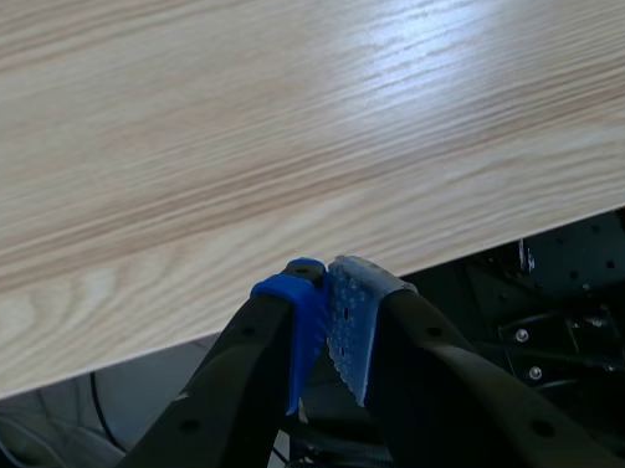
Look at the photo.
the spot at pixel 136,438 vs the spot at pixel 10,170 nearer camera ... spot at pixel 10,170
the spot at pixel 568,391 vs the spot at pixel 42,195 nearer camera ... spot at pixel 42,195
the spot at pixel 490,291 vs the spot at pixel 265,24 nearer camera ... spot at pixel 265,24
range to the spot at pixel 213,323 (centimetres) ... 17
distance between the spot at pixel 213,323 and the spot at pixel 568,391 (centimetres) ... 32
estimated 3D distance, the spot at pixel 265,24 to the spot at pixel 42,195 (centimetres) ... 11
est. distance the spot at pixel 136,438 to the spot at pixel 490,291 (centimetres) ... 70
